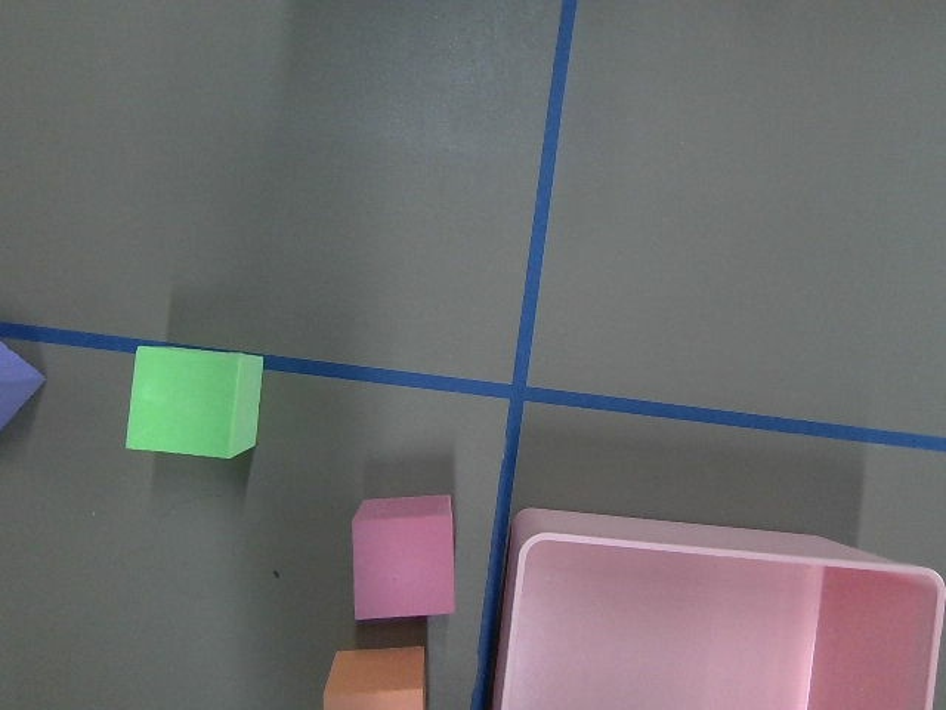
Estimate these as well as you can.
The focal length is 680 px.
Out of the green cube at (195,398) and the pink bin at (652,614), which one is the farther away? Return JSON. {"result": "pink bin"}
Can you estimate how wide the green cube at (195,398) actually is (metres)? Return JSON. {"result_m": 0.074}
